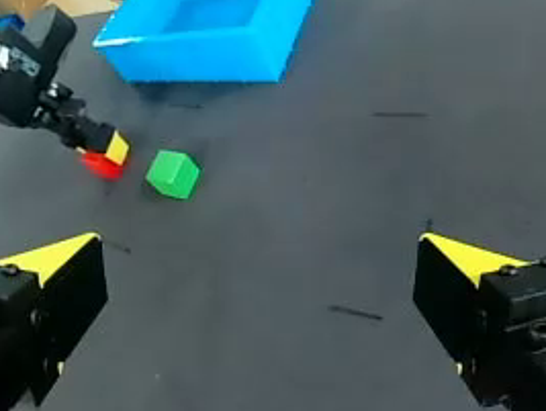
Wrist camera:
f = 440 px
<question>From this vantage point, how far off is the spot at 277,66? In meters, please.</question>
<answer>Depth: 0.39 m.</answer>
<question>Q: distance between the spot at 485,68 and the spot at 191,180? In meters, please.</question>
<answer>Straight line: 0.27 m.</answer>
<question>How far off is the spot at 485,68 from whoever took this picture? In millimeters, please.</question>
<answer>About 317 mm from the camera.</answer>
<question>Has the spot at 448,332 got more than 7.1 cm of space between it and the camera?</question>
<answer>yes</answer>
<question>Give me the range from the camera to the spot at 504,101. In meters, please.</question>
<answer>0.30 m.</answer>
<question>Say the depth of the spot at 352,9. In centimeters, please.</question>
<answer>The camera is 41 cm from the spot at 352,9.</answer>
